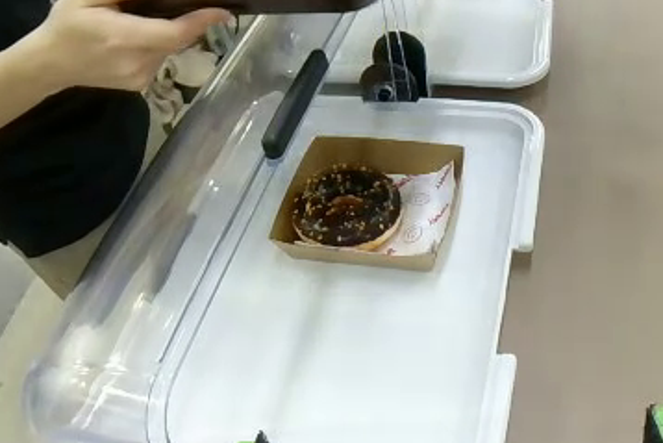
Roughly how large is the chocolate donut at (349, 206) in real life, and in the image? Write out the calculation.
Actual size ~ 9.2 cm
Opposite edges: (294, 200), (399, 211)
Size in the image = sqrt((399 - 294)**2 + (211 - 200)**2) = 106 px
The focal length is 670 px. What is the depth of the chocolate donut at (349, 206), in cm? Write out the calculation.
Depth = focal length * actual size / size in the image = 670 * 9.2 / 106 = 58.2 cm
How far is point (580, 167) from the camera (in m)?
0.60
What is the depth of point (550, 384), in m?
0.47
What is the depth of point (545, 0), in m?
0.75
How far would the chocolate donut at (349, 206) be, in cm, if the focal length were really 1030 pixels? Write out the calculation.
Depth = focal length * actual size / size in the image = 1030 * 9.2 / 106 = 89.4 cm
